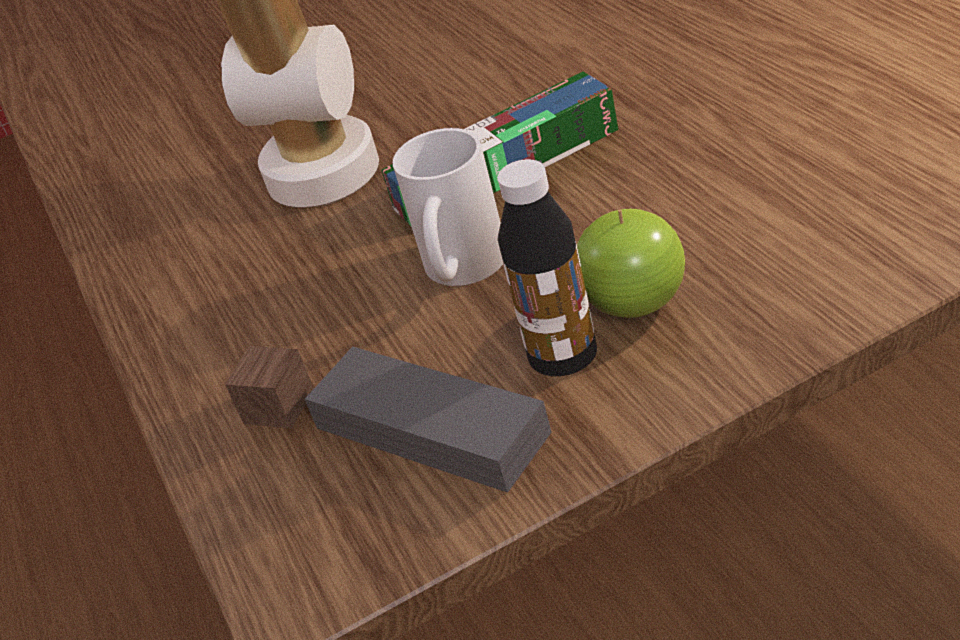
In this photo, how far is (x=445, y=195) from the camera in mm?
906

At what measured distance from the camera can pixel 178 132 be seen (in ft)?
4.082

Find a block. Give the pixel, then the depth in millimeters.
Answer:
(431, 417), 812 millimeters

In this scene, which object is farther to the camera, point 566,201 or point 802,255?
point 566,201

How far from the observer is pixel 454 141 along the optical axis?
948 millimetres

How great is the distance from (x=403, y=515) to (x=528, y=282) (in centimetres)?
16.8

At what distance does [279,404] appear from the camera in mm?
862

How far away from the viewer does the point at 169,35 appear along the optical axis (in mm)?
1426

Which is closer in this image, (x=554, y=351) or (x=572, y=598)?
(x=554, y=351)

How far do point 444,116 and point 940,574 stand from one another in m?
0.912

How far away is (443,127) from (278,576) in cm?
50.5

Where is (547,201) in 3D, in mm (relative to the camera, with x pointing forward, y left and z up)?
(787, -42, 74)

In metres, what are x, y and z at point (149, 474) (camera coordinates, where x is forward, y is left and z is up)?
(2.053, 0.541, -0.253)

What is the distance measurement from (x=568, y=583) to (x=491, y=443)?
0.972 m

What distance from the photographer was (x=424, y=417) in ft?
2.668

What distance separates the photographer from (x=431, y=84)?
1.209m

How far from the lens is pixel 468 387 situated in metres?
0.826

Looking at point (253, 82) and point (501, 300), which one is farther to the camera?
point (253, 82)
